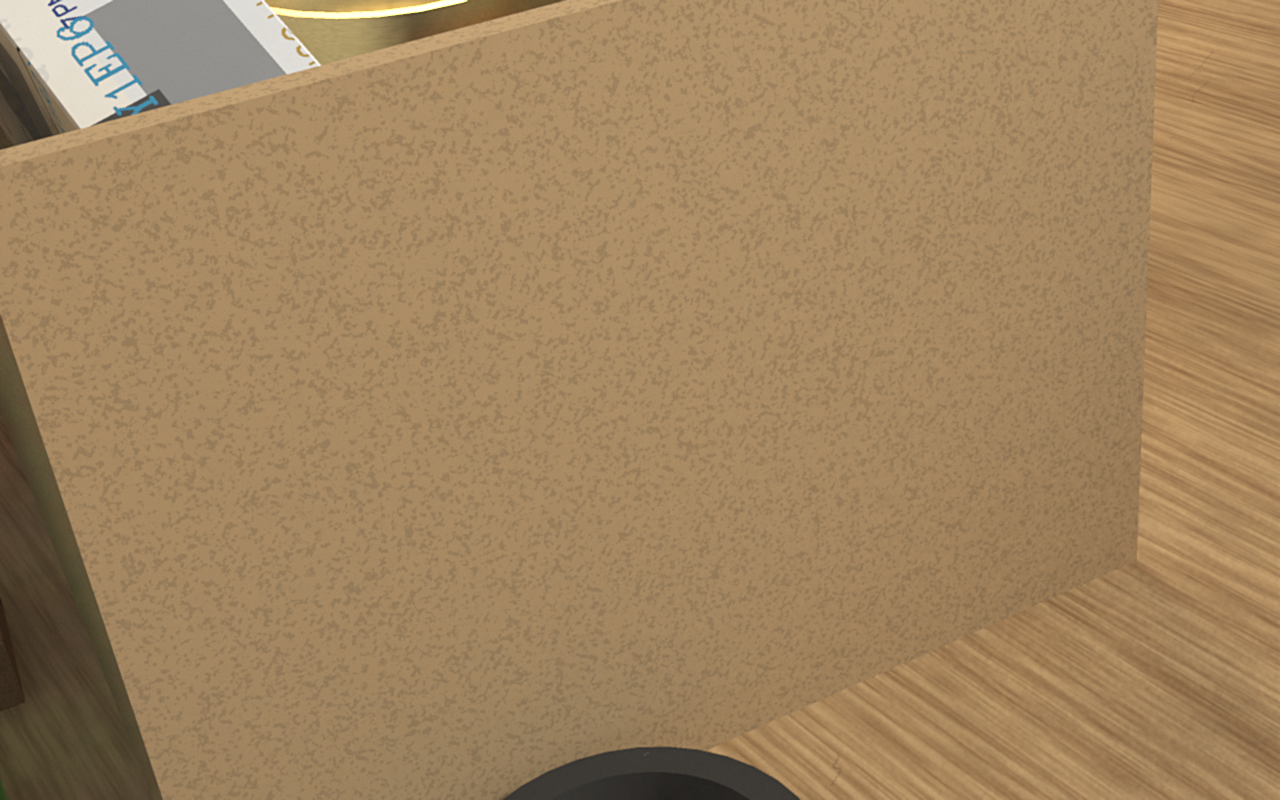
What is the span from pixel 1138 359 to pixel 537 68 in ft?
0.725

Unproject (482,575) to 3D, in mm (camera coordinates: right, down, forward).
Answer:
(-39, 44, 438)

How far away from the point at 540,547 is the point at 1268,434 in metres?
0.294

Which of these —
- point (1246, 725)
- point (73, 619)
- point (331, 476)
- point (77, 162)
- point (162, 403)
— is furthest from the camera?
point (73, 619)

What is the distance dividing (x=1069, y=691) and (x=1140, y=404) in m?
0.089

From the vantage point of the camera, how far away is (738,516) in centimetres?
46.9

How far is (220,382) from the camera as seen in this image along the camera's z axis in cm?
38.3

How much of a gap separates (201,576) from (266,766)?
0.194ft

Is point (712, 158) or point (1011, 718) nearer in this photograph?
point (712, 158)

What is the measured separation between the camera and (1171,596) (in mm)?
536

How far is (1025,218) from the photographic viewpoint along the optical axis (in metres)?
0.472

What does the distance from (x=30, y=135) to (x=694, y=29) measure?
278 millimetres

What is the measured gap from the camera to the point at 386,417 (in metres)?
0.406

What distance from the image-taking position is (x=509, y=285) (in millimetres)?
407

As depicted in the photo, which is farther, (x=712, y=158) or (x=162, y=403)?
(x=712, y=158)

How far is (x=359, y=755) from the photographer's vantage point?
443 mm

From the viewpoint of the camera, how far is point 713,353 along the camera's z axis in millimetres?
442

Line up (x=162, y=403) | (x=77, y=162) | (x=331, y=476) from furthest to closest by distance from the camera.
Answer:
(x=331, y=476) → (x=162, y=403) → (x=77, y=162)

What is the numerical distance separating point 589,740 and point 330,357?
0.144 m

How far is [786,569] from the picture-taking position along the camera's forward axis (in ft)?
1.591

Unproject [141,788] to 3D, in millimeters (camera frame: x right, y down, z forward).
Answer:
(-146, 114, 513)

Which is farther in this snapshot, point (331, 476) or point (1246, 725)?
point (1246, 725)

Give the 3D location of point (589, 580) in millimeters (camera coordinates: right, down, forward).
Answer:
(-13, 47, 454)
